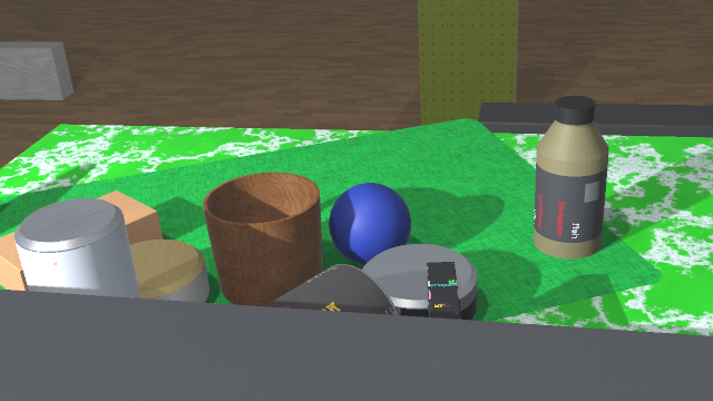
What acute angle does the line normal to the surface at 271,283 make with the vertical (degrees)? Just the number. 87
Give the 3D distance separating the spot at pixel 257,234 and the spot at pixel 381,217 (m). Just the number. 0.101
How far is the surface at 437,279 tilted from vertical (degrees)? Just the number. 90
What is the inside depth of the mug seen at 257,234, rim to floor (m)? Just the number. 0.072
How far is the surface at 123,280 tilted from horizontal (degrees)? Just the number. 90
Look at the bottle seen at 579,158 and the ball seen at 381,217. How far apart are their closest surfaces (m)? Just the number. 0.102
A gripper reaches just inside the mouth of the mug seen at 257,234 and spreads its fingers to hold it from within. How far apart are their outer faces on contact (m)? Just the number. 0.084
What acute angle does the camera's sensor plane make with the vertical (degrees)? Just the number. 27
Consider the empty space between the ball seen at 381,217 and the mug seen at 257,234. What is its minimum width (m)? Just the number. 0.009
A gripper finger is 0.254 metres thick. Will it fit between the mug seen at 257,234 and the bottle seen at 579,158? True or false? False.
